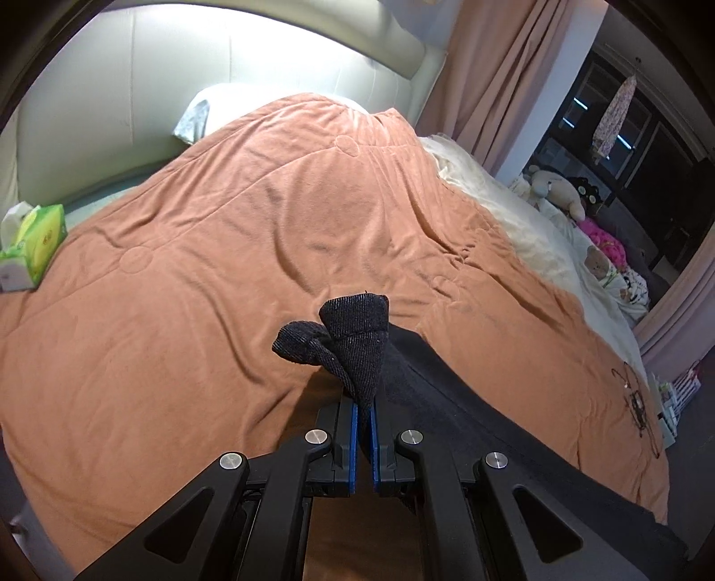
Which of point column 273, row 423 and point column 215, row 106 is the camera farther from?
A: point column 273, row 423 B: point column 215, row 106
B: point column 215, row 106
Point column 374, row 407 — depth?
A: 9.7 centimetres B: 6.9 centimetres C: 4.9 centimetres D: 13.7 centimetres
A: 9.7 centimetres
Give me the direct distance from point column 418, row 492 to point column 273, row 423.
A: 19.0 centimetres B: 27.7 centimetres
A: 19.0 centimetres
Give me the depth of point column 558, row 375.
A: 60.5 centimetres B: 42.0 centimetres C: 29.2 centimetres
B: 42.0 centimetres
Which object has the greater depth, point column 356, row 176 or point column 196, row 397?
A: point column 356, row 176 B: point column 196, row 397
A: point column 356, row 176
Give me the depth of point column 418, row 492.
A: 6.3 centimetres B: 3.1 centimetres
A: 6.3 centimetres
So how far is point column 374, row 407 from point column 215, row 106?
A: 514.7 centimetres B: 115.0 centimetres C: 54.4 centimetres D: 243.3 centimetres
C: 54.4 centimetres
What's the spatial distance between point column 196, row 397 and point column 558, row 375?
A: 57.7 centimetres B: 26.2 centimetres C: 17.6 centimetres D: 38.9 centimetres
A: 57.7 centimetres
